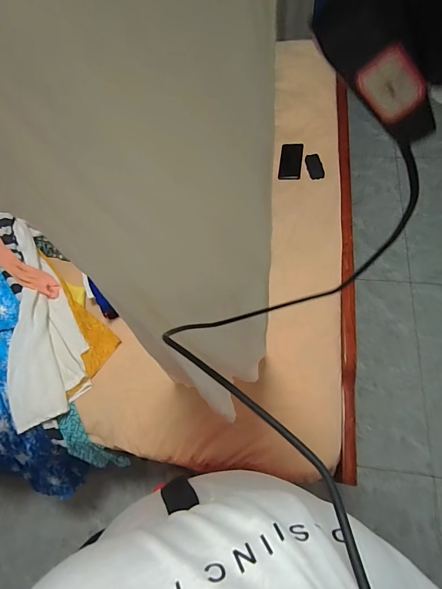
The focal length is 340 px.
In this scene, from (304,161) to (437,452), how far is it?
116.7 centimetres

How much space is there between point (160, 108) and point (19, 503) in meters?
1.599

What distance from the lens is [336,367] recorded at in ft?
2.984

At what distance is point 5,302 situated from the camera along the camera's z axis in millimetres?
1024

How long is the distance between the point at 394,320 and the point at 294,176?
2.490ft

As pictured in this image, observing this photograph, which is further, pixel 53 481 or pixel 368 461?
pixel 368 461

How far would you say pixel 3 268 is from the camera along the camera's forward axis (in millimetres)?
1087

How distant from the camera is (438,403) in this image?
1282 mm

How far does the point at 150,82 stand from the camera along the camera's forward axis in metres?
0.255

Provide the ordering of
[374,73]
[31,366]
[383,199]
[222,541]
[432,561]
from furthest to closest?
[383,199] > [432,561] > [31,366] > [222,541] > [374,73]

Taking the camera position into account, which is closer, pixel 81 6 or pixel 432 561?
pixel 81 6

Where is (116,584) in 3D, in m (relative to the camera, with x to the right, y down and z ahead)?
(-0.058, 0.161, 0.186)

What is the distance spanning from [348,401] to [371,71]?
856 millimetres

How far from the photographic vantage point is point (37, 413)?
0.890 metres

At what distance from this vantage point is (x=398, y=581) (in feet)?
0.592

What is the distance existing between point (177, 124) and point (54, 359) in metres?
0.860

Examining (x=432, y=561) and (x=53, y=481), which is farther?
(x=432, y=561)

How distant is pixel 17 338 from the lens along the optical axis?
0.946 meters

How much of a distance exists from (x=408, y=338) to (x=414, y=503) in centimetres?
61.3

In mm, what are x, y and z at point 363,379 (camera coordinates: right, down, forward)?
(574, 341, 1357)

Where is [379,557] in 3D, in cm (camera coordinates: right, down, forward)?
(9.3, 15.4, 19.6)

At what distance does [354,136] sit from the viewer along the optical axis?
194.3 cm

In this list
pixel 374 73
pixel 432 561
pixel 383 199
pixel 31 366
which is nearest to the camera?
pixel 374 73
